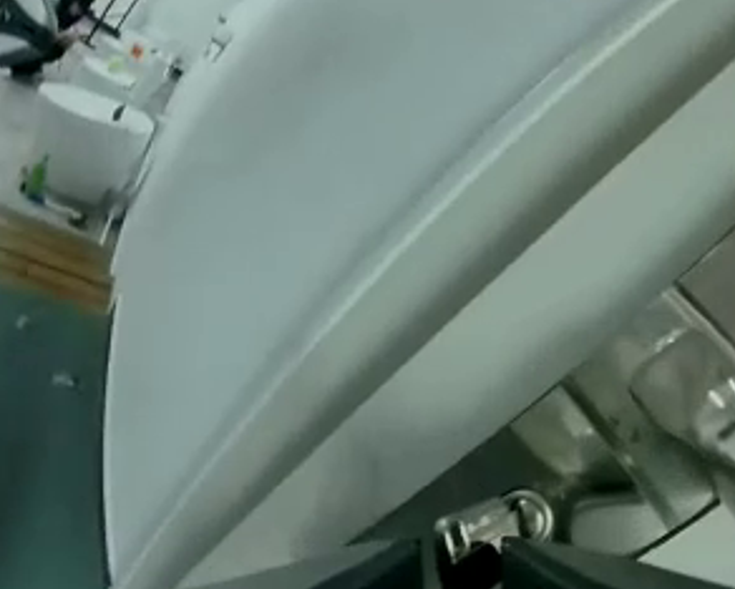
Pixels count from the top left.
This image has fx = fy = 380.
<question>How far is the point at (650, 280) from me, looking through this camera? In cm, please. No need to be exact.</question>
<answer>approx. 14 centimetres</answer>
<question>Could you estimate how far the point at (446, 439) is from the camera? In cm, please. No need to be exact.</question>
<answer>approx. 18 centimetres</answer>
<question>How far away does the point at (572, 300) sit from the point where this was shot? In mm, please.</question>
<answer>approx. 159 millimetres</answer>
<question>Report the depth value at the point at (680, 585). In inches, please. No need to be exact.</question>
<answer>approx. 2 inches</answer>
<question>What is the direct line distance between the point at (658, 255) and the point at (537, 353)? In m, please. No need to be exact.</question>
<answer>approx. 0.07 metres</answer>
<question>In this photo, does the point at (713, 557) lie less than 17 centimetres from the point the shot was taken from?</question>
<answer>yes</answer>
